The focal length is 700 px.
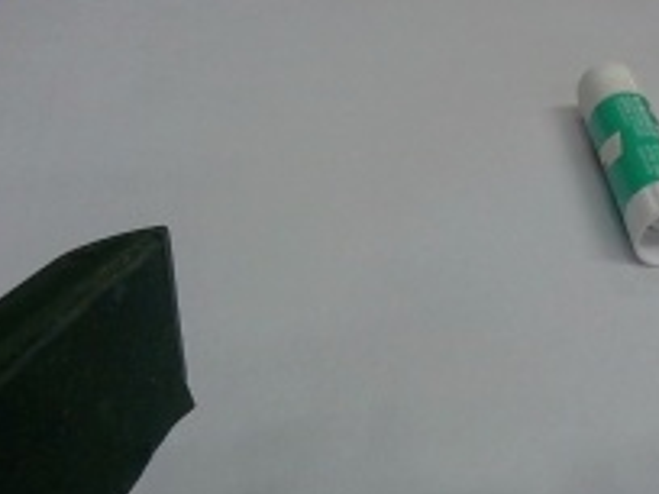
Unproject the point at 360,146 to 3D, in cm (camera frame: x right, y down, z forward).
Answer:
(1.2, -3.8, 26.5)

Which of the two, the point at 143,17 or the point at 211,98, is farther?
the point at 143,17

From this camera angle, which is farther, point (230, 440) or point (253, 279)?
point (253, 279)

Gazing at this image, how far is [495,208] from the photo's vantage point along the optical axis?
237 millimetres

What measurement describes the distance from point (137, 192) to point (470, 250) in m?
0.11

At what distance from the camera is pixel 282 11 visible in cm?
35.7

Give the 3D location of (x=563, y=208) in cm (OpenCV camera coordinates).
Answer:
(8.2, -1.4, 23.6)

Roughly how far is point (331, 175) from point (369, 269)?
1.94 inches

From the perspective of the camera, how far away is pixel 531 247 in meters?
0.22

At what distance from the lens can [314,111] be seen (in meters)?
0.28

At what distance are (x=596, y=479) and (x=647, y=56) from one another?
0.24m

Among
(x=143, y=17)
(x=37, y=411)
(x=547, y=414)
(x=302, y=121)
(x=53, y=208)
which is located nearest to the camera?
(x=37, y=411)

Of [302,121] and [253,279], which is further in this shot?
[302,121]

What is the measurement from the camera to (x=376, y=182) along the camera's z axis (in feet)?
0.81

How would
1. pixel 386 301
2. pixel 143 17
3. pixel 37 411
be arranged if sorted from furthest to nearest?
1. pixel 143 17
2. pixel 386 301
3. pixel 37 411

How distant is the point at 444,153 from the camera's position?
26.2cm

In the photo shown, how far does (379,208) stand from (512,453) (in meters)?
0.10

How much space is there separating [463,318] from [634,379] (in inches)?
1.99

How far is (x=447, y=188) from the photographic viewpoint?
24.6 centimetres

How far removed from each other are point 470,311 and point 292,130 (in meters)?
0.11

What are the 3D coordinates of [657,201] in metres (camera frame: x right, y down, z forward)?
(0.101, -0.014, 0.202)

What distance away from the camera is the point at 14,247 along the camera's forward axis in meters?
0.23

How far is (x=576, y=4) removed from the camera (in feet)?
1.21
